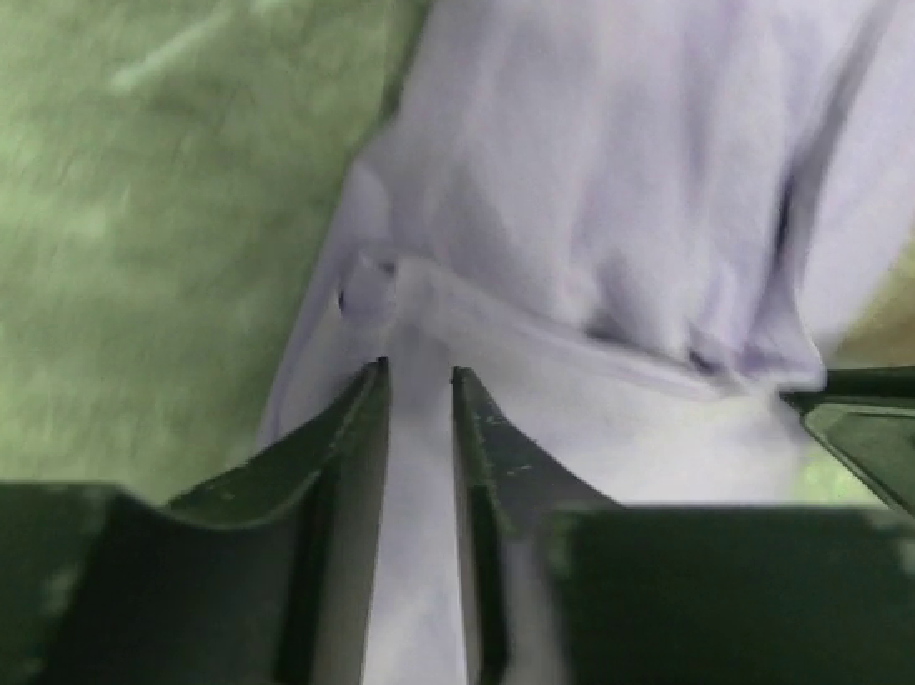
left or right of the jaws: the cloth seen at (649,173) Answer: Right
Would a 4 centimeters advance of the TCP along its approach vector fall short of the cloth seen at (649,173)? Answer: Yes
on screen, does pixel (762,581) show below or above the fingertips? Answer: Below
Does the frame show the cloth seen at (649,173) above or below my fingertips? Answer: Above
